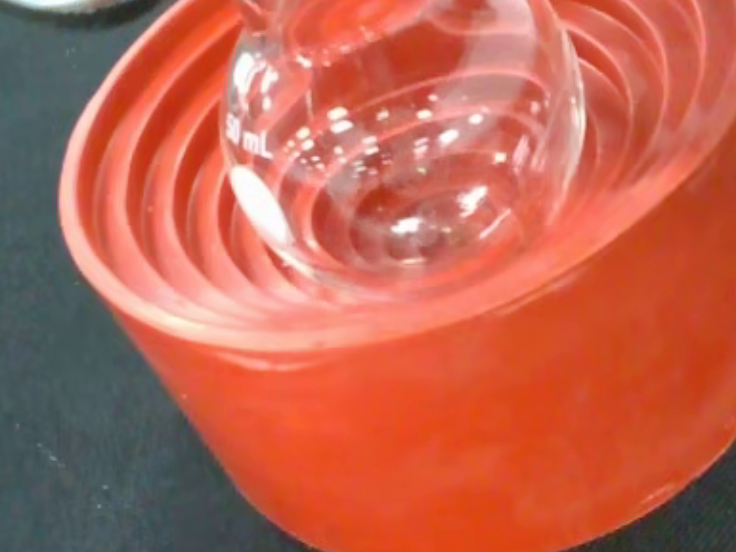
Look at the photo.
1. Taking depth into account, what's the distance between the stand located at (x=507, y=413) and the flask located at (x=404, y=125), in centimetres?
I get 3.9 centimetres.
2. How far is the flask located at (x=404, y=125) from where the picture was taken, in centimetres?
The flask located at (x=404, y=125) sits about 14.7 centimetres away.
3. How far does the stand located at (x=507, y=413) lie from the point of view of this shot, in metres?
Around 0.134 metres.
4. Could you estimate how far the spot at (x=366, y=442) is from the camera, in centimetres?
Looks like 13.7 centimetres.
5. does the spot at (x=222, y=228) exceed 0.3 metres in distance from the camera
nope
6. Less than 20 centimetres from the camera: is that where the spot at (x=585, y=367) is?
yep
